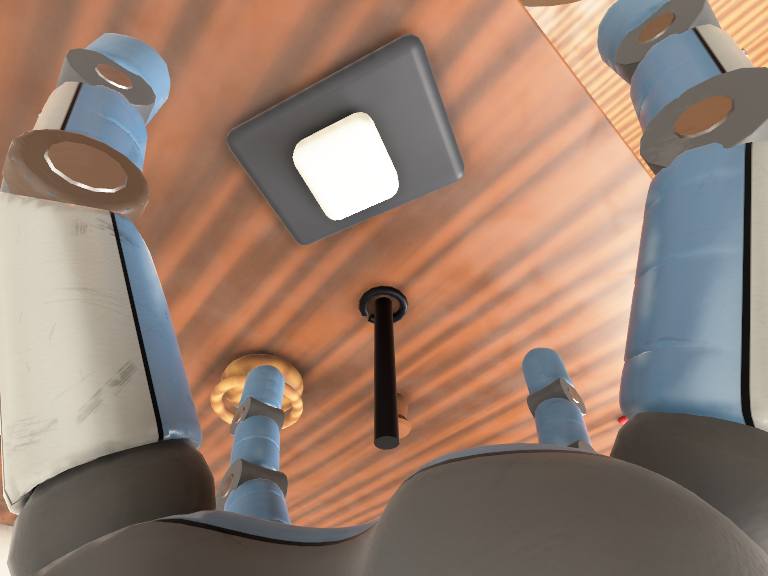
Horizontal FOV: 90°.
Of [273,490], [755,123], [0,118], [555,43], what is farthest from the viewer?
[555,43]

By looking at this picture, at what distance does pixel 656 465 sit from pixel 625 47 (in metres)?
0.103

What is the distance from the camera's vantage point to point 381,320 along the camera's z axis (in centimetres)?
31.1

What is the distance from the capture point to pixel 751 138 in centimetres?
6.2

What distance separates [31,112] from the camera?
236 millimetres

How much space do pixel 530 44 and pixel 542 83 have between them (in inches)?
0.92

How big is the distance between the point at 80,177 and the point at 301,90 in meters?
0.188

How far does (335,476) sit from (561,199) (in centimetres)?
46.0

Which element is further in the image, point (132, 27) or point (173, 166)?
point (173, 166)

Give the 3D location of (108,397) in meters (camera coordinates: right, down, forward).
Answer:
(-0.037, 0.015, 0.052)

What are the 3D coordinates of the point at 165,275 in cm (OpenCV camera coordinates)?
(-17.9, -1.0, 31.5)

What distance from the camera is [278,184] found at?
24.9 cm

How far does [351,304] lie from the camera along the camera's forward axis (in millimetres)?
338

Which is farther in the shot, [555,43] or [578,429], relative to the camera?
[555,43]

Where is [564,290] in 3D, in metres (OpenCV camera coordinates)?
(0.156, 0.002, 0.333)

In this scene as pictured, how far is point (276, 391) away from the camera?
208mm

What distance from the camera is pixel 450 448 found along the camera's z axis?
49.5 cm

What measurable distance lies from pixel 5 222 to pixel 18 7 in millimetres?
236

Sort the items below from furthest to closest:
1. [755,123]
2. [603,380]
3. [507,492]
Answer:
[603,380]
[755,123]
[507,492]

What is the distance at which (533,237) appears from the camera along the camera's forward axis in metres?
0.299

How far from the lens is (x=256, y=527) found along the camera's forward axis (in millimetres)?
52

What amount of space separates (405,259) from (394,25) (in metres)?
0.156

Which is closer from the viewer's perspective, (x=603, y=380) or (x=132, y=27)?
(x=132, y=27)
